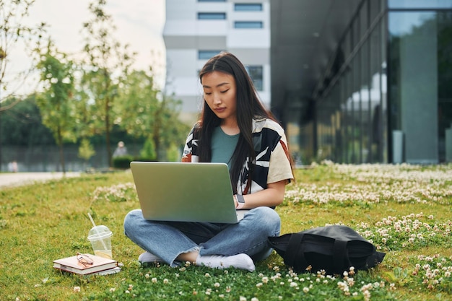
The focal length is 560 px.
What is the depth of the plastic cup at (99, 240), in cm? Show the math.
Opposite edges: (100, 225), (100, 256)
True size ≈ 24.1 cm
Size in the image = 256 − 225 = 31 px
Depth = focal length × true size / size in the image = 560 × 24.1 / 31 = 435.4 cm
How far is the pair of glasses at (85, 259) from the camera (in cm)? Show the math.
Opposite edges: (76, 253), (92, 264)
True size ≈ 13.5 cm
Size in the image = √((92 − 76)² + (264 − 253)²) = 19 px
Depth = focal length × true size / size in the image = 560 × 13.5 / 19 = 397.9 cm
